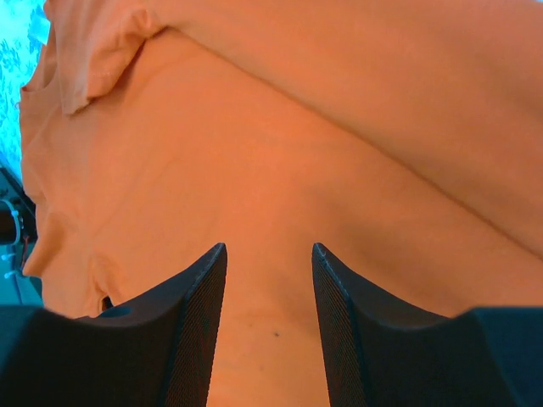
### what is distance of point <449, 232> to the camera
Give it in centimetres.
17cm

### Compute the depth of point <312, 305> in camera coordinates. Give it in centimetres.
22cm

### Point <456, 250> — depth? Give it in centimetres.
17cm

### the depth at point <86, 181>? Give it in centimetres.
37cm

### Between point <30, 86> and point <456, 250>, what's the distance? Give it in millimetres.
491mm

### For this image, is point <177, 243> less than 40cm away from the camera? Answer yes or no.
yes

